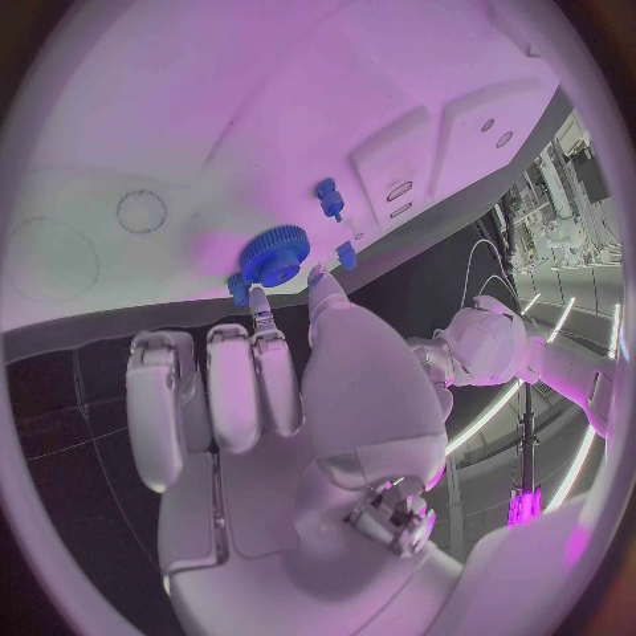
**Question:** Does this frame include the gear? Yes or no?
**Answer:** yes

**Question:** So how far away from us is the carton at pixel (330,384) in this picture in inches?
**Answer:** This image doesn't seem to have a carton in it.

